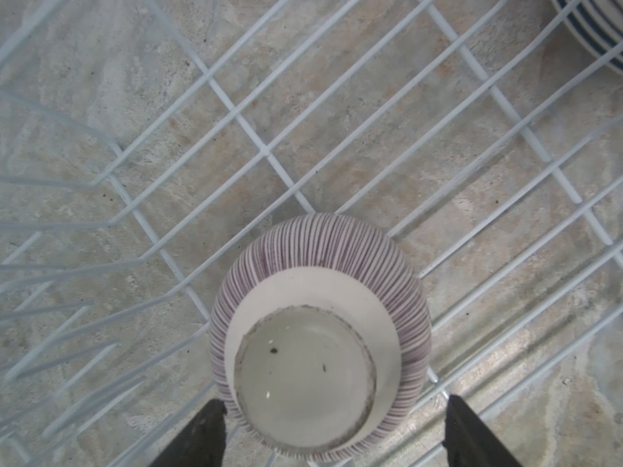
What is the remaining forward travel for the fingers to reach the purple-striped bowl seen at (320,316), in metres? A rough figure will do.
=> 0.02 metres
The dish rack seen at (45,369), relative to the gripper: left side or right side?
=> left
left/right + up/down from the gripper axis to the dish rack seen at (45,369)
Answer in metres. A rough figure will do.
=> left 0.20 metres, down 0.08 metres
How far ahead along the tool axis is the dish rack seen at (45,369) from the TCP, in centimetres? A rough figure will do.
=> 9 centimetres
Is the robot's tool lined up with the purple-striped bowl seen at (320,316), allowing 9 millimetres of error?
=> no
